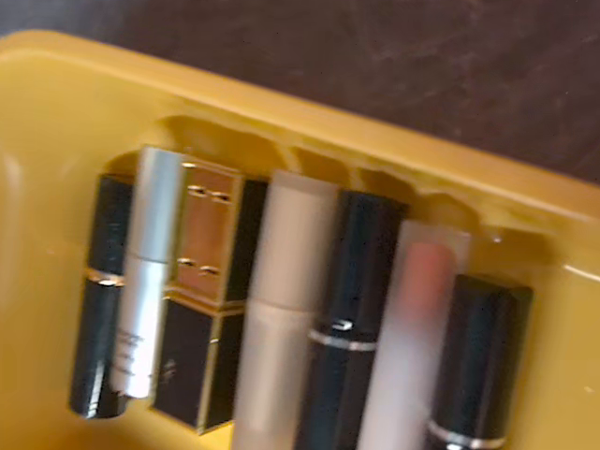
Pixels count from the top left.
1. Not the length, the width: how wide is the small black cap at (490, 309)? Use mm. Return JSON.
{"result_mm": 18}
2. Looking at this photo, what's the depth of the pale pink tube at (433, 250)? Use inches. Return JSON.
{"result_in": 6.5}
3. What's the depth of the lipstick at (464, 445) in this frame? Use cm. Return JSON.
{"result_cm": 16.0}
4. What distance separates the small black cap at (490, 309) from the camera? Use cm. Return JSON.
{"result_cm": 15.4}
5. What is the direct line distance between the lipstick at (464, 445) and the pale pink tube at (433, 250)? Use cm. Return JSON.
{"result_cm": 4.7}
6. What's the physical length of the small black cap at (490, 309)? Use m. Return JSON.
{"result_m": 0.036}
